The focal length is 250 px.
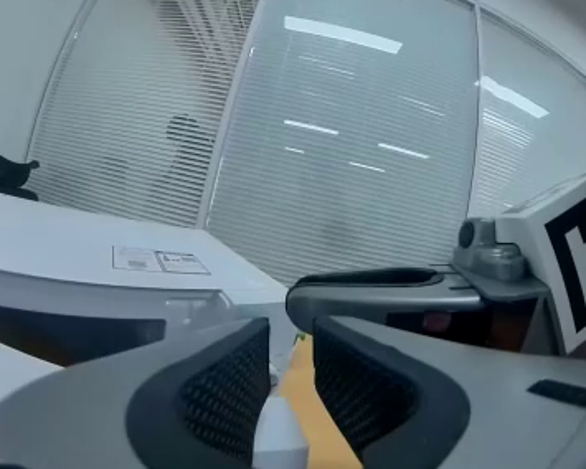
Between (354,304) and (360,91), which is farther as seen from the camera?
(360,91)

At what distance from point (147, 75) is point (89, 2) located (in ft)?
2.55

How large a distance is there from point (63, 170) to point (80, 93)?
1.293 feet

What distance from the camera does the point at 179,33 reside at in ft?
2.76

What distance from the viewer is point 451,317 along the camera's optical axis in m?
0.11

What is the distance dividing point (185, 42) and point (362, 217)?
107.7 cm

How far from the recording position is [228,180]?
908 mm

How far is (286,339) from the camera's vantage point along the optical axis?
0.800 feet

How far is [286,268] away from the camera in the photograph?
3.100 feet

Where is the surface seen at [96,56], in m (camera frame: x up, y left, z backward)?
(0.850, 0.987, -0.842)

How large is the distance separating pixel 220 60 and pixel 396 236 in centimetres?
102.8

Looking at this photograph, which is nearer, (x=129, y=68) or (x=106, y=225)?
(x=106, y=225)

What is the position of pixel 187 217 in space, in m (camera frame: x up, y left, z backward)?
(0.062, 0.414, -0.930)

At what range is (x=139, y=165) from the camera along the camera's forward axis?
906 mm

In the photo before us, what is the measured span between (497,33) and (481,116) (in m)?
0.58

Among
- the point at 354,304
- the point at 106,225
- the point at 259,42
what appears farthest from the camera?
the point at 259,42

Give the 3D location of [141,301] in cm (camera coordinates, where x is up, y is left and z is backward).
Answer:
(-5.6, 12.0, -18.1)

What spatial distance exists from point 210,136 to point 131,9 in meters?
0.90

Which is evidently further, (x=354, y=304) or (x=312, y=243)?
(x=312, y=243)

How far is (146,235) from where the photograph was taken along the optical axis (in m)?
0.31

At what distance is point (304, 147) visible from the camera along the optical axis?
0.90 meters

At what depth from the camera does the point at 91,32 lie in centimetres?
82.2

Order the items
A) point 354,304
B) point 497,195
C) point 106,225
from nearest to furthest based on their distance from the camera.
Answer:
point 354,304
point 106,225
point 497,195
